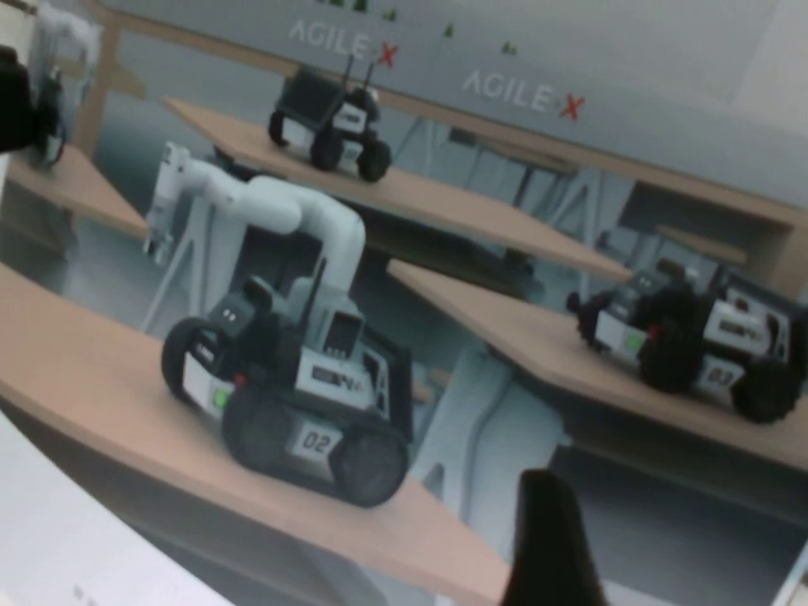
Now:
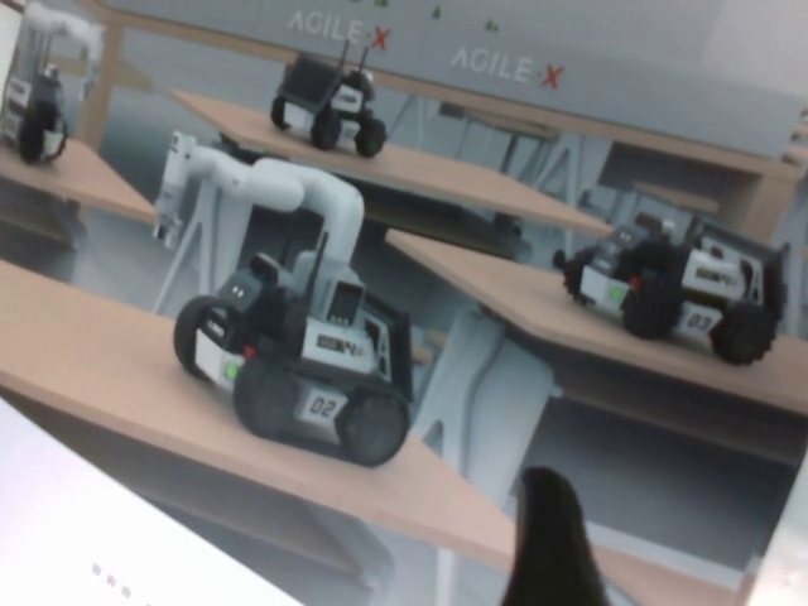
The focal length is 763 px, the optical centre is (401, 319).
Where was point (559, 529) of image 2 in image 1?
on the gripper
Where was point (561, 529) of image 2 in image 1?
on the gripper
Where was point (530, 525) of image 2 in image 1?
on the gripper
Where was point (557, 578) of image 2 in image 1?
on the gripper
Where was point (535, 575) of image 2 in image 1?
on the gripper
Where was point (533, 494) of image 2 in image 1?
on the gripper
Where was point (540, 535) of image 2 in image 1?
on the gripper
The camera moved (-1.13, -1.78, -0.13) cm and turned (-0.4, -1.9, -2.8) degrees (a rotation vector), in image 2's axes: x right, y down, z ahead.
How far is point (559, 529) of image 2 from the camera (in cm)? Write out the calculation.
In image 1: it moves with the camera, so can't triangulate
Depth ~ 9.6 cm
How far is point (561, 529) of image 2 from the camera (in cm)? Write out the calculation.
In image 1: it moves with the camera, so can't triangulate
Depth ~ 9.6 cm
